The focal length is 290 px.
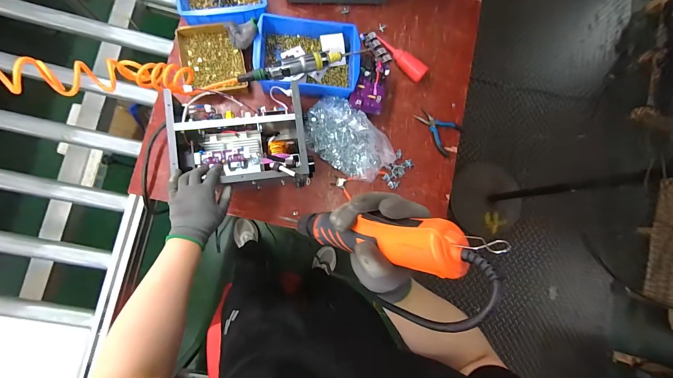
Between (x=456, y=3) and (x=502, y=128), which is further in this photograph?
(x=502, y=128)

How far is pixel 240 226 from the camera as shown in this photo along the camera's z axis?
143.7 cm

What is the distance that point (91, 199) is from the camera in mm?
769

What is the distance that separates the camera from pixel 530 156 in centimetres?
165.6

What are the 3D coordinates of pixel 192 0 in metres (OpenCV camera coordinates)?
(-0.370, -0.485, 0.754)

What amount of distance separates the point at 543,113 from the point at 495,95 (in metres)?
0.34

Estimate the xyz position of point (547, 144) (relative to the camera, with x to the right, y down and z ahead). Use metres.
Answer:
(1.128, -0.236, 1.556)

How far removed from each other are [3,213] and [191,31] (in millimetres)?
1306

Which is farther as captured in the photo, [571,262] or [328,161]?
[571,262]

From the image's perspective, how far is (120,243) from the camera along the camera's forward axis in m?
0.76

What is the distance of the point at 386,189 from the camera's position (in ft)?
2.57

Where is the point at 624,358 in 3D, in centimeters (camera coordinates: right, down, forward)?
(157.3, 92.5, 158.7)

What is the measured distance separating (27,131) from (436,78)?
1.12 m

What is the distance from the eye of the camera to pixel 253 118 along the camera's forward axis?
70.6 cm

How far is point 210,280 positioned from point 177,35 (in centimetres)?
117.6

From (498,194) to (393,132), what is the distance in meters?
1.03

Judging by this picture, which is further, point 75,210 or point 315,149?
point 75,210

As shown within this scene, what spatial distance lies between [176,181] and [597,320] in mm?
2257

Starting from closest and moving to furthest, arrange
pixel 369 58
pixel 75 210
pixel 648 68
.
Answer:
pixel 369 58, pixel 75 210, pixel 648 68

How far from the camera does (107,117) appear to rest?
1.01 metres

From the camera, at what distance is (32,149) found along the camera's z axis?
147.6 centimetres

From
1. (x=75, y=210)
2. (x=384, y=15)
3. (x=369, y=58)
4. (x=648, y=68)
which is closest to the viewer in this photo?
(x=369, y=58)

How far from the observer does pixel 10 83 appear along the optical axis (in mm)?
510
